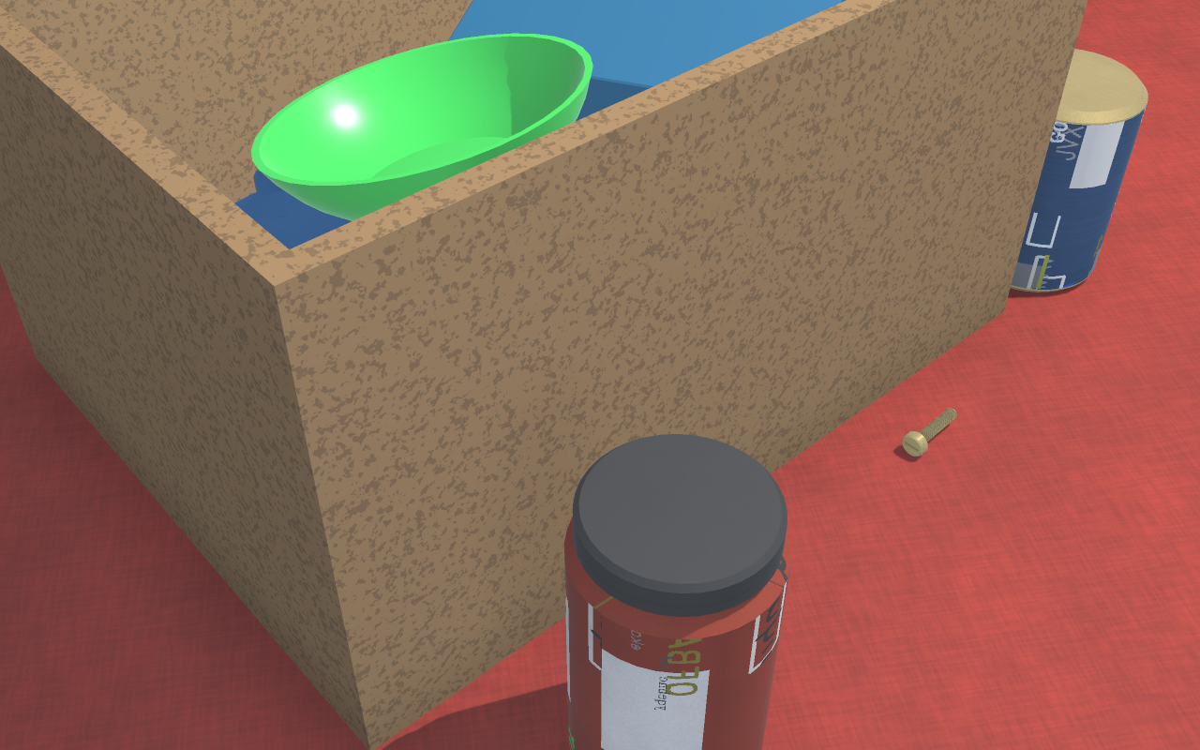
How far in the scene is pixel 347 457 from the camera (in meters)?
0.391

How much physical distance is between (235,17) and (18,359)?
0.205 metres

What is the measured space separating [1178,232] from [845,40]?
37.4 cm

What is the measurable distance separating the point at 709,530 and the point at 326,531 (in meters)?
0.119

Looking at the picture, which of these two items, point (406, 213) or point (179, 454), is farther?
point (179, 454)

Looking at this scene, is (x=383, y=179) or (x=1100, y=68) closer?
(x=383, y=179)

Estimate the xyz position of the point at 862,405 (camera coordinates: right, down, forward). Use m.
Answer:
(0.126, 0.015, 0.622)

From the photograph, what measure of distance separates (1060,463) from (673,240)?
0.841 feet

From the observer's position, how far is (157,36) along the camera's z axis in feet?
1.951

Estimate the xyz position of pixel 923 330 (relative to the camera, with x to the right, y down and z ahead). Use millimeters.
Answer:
(157, -22, 626)

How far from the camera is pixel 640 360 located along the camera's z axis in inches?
18.61

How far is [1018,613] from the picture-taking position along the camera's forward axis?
1.750ft

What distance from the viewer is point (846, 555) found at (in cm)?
55.7

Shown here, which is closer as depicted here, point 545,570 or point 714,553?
point 714,553

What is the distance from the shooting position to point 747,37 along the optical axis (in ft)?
1.836

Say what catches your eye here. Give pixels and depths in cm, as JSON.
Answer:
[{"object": "bolt", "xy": [921, 438], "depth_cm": 59.5}]

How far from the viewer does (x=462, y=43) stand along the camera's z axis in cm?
53.3

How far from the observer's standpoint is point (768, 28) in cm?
56.2
